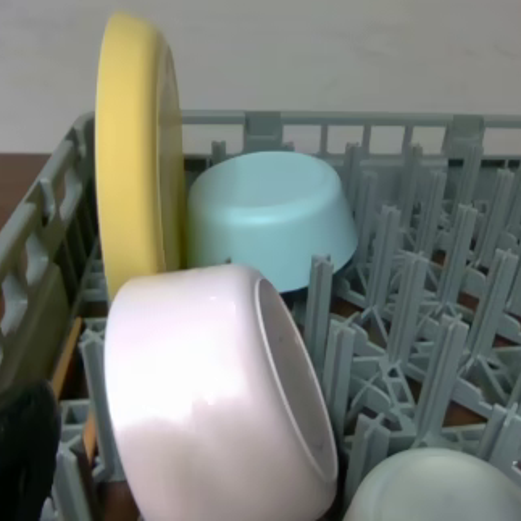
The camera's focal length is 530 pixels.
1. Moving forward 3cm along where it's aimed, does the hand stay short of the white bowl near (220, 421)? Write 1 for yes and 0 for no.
1
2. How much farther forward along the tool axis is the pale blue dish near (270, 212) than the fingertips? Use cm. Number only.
20.5
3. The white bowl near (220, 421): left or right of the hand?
left
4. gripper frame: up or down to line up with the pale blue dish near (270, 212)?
down
